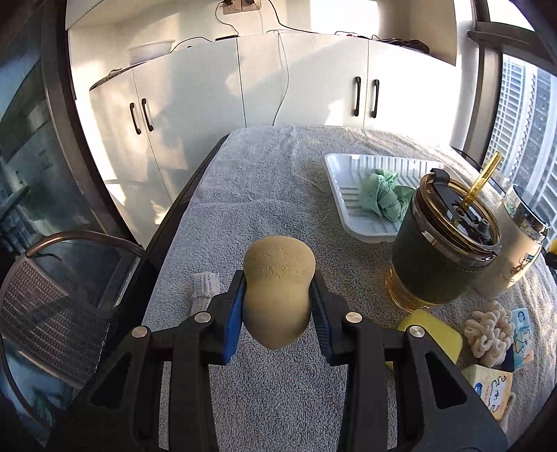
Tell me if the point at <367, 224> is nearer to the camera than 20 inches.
Yes
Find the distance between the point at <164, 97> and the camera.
22.1 inches
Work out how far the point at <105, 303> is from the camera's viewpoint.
32.5 inches
